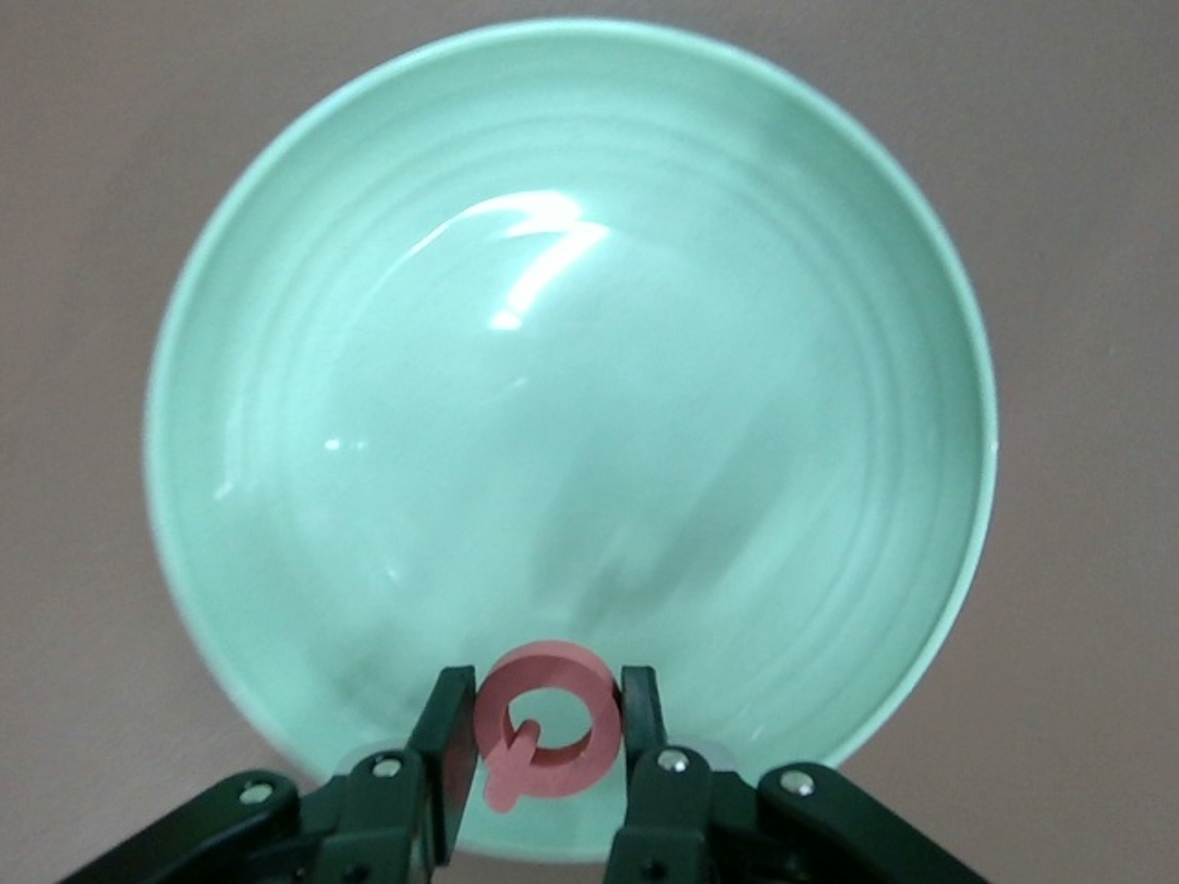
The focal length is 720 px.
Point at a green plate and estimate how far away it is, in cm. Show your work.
Pixel: (575, 336)
Endpoints: (150, 396), (994, 400)
Size in the image = sqrt((994 - 150)^2 + (400 - 396)^2) = 844 px
Actual size: about 19.5 cm
Distance from the camera = focal length * actual size / size in the image = 720 * 19.5 / 844 = 16.6 cm
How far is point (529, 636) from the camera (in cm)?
19.4
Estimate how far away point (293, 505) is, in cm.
18.2
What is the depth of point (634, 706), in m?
0.139
